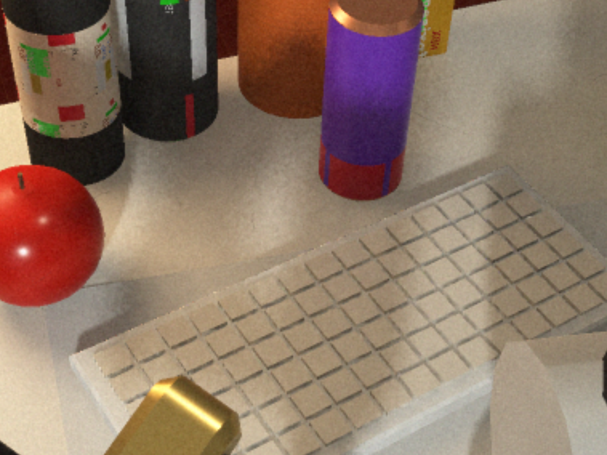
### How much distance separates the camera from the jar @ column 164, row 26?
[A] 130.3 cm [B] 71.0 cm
B

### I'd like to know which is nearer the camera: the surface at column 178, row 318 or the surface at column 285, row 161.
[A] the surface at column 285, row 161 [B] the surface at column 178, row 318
B

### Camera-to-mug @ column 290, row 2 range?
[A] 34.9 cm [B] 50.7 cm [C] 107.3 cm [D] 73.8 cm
D

